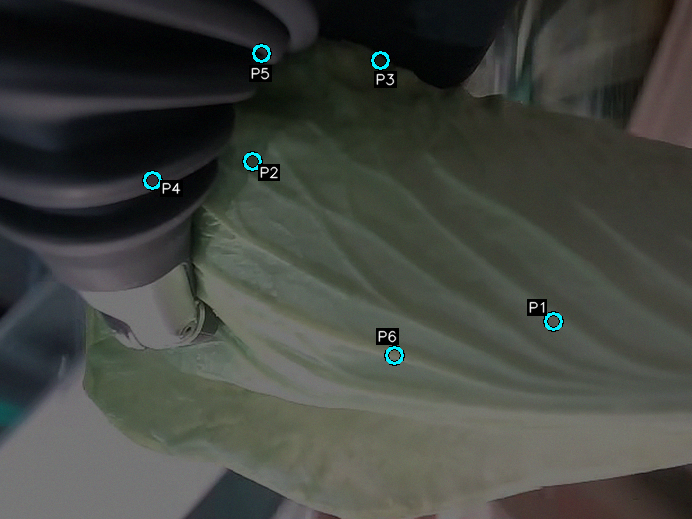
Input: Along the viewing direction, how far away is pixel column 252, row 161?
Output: approx. 8.8 cm
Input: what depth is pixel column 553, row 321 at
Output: approx. 9.5 cm
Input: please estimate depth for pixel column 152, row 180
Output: approx. 5.8 cm
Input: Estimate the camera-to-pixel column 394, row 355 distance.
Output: approx. 9.6 cm
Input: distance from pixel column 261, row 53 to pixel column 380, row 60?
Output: approx. 5.0 cm
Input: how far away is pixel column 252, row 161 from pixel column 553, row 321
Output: approx. 8.6 cm
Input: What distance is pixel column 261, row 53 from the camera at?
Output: approx. 6.0 cm
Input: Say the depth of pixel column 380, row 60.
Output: approx. 10.0 cm
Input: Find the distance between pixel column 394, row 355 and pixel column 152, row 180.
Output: approx. 7.0 cm
